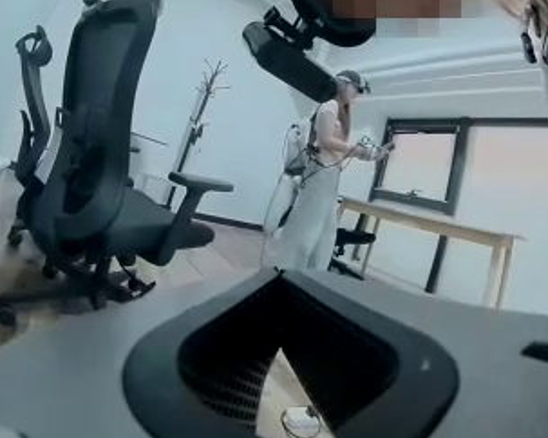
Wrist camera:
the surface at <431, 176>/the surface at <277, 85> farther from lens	the surface at <277, 85>
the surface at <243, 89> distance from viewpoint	292 centimeters
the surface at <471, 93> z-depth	185 centimeters
